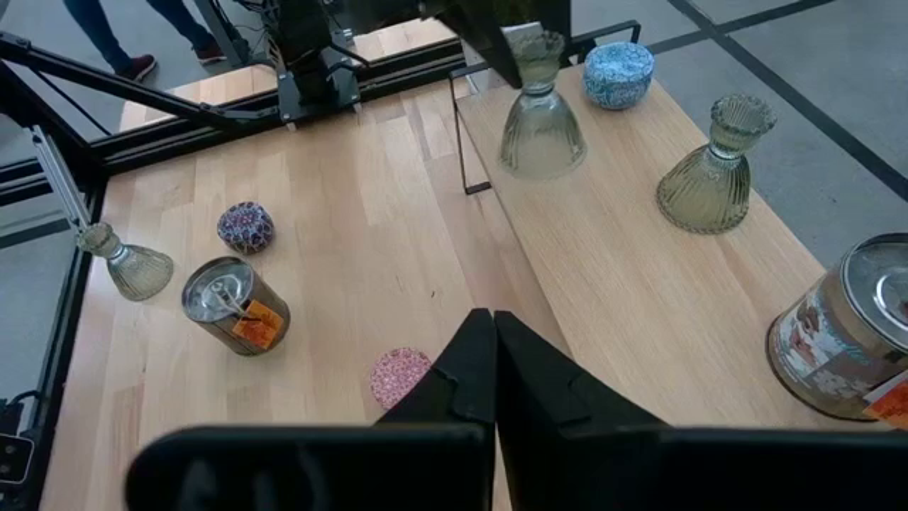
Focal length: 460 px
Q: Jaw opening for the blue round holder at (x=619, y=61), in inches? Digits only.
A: 2.3
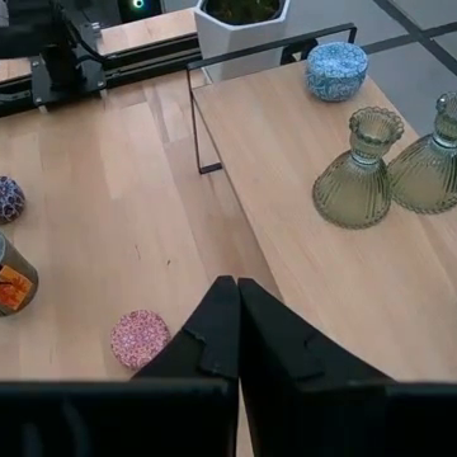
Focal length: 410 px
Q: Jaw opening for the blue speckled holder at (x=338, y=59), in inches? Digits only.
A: 2.3
